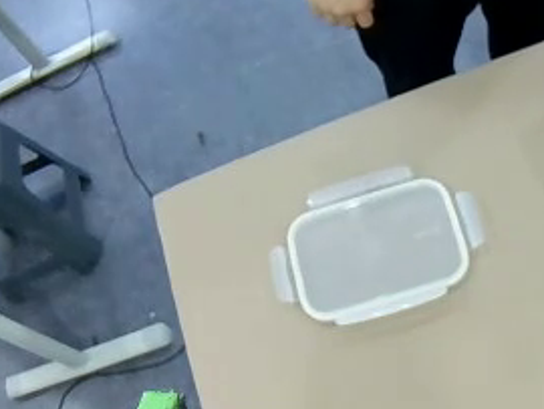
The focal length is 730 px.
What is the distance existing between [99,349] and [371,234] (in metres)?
1.148

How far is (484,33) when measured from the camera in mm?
1951

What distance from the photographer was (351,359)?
750 millimetres

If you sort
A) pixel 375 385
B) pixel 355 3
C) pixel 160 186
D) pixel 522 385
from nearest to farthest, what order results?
pixel 522 385 < pixel 375 385 < pixel 355 3 < pixel 160 186

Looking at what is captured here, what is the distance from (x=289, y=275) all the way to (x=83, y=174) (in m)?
1.376

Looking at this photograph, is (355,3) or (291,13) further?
(291,13)

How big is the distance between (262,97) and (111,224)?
0.542 meters

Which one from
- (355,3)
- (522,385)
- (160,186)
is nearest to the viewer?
(522,385)

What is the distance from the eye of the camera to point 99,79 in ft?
7.300

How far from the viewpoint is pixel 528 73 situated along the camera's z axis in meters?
0.825

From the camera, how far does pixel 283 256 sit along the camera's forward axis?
0.816m

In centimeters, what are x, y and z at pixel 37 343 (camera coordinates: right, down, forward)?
(-55.6, 31.9, 163.6)

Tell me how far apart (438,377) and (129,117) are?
1.582 m

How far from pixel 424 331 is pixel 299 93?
4.315 feet

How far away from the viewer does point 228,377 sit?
0.782 metres

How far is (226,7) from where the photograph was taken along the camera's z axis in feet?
7.200

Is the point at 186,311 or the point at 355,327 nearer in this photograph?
the point at 355,327

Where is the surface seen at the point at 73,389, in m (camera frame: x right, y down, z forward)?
(-0.529, 0.477, 1.829)

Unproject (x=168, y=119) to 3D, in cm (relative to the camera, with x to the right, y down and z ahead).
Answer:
(-30.0, -24.0, 207.3)

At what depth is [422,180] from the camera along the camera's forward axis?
31.56 inches

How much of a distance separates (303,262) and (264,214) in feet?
0.264

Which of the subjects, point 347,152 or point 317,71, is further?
point 317,71

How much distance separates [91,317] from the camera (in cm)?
188.5
